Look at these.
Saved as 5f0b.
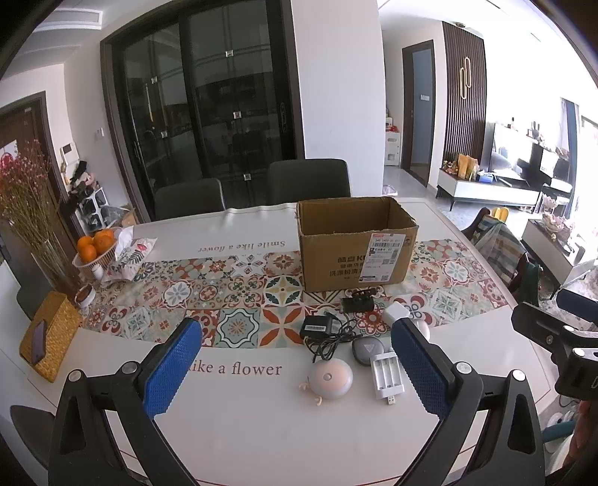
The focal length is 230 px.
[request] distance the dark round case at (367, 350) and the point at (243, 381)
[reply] Roughly 22.0 cm
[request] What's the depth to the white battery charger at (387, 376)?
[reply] Roughly 31.5 cm
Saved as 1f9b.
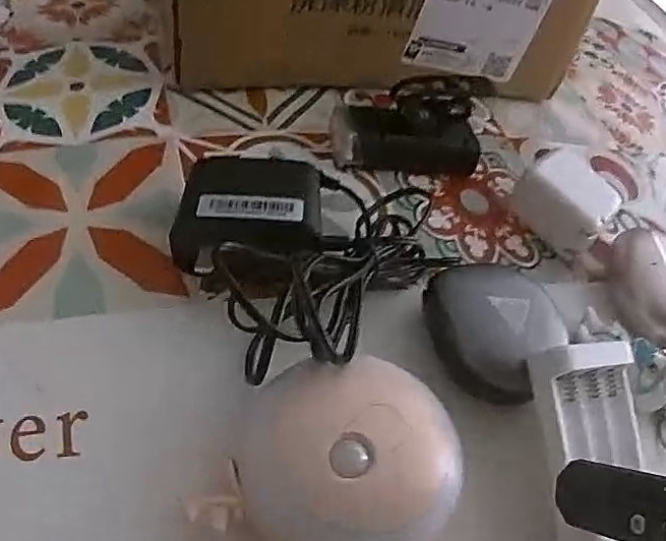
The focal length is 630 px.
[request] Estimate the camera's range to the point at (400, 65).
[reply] Roughly 32.7 cm
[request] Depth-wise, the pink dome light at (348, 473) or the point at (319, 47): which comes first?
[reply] The pink dome light at (348, 473)
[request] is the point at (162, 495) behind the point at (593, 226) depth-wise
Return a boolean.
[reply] False
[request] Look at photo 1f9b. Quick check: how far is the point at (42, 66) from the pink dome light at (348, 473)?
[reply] Roughly 27.7 cm
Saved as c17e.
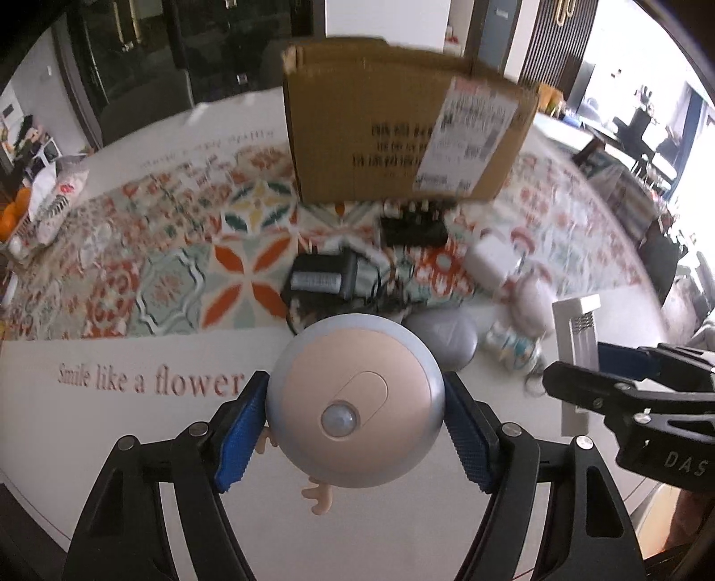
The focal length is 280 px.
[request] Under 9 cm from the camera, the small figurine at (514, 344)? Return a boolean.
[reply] False
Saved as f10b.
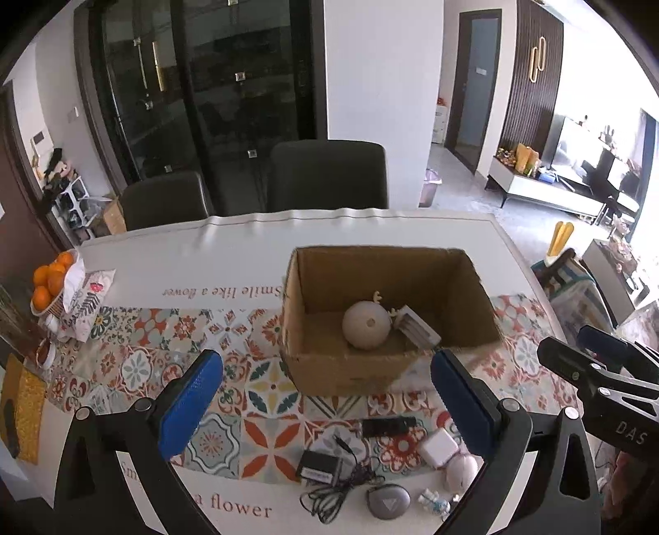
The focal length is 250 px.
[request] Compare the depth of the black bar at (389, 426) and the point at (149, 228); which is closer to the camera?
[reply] The black bar at (389, 426)
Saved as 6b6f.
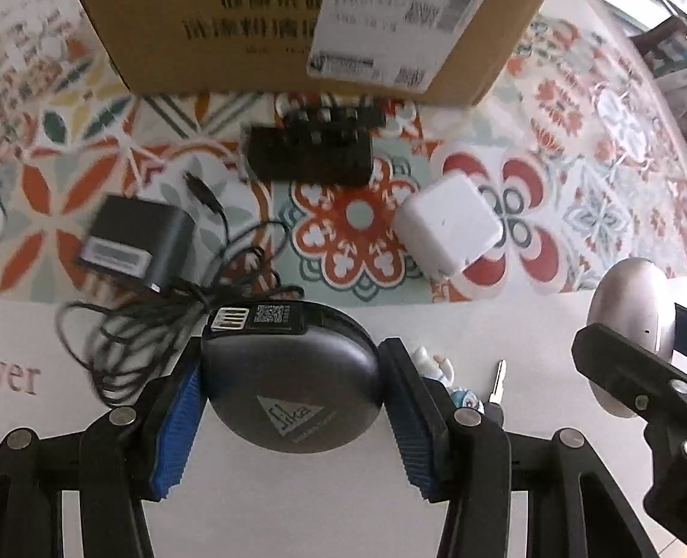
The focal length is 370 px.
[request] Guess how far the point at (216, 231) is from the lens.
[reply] Roughly 18.6 cm
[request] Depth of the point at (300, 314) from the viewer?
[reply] Roughly 10.2 cm
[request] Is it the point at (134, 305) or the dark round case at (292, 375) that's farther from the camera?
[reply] The point at (134, 305)
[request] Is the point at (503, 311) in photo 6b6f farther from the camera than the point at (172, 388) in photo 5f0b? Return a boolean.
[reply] True
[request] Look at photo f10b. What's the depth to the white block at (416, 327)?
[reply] Roughly 34.5 cm
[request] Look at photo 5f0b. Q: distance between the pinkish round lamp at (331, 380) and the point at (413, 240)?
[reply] Roughly 30.3 cm
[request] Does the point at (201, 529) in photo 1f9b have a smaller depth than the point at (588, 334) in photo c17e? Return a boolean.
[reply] False
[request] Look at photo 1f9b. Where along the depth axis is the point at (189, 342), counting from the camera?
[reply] Roughly 21.9 cm
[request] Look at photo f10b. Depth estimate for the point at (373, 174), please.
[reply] Roughly 72.5 cm
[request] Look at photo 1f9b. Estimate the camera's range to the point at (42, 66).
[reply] Roughly 31.1 cm
